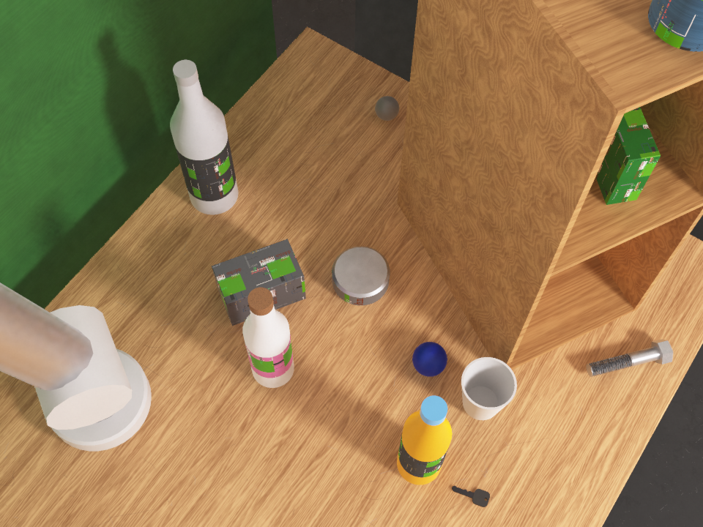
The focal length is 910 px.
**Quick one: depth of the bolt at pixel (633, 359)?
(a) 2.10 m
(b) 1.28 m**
b

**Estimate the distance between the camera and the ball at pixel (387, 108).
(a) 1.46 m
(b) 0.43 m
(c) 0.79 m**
a

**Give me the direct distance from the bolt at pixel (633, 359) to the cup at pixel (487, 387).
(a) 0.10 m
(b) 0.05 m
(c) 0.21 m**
c

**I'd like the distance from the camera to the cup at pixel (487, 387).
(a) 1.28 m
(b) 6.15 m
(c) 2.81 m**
a

